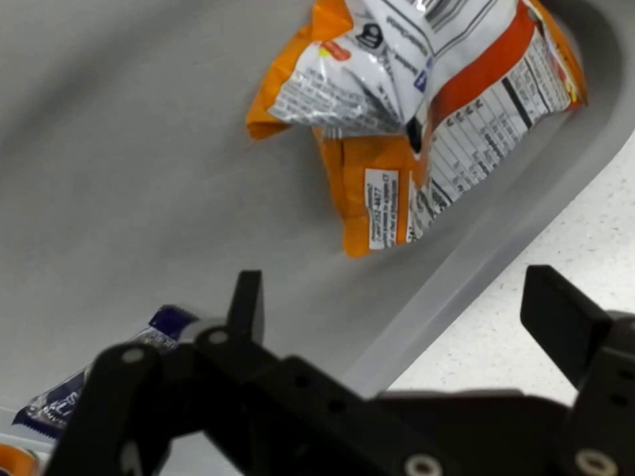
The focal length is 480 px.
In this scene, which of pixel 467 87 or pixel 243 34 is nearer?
pixel 467 87

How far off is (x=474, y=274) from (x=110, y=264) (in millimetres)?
194

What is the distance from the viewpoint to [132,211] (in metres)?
0.239

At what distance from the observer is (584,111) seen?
0.207m

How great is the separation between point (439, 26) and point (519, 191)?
4.43 inches

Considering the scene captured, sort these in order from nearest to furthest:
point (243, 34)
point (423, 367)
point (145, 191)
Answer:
point (243, 34), point (145, 191), point (423, 367)

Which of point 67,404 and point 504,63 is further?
point 67,404

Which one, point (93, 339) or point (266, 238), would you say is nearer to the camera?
point (266, 238)

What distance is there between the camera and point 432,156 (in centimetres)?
18.0

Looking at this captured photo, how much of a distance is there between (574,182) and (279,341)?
0.603 feet

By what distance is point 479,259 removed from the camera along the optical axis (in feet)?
0.814

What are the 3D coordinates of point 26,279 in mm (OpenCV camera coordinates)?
(-164, 24, 267)

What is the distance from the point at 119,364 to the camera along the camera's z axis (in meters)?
0.101

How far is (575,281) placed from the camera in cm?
27.8

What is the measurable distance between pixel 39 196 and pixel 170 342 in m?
0.108

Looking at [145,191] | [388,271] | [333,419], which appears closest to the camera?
[333,419]

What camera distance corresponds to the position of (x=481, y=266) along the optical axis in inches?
9.73

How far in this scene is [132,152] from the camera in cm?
21.9

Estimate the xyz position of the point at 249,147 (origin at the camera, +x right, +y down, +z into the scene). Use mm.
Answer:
(-31, -41, 218)

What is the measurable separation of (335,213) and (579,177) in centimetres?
11.0

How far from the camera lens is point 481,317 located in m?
0.295

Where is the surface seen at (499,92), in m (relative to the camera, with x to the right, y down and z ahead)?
(0.063, -0.050, 0.169)

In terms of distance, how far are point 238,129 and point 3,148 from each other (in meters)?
0.109
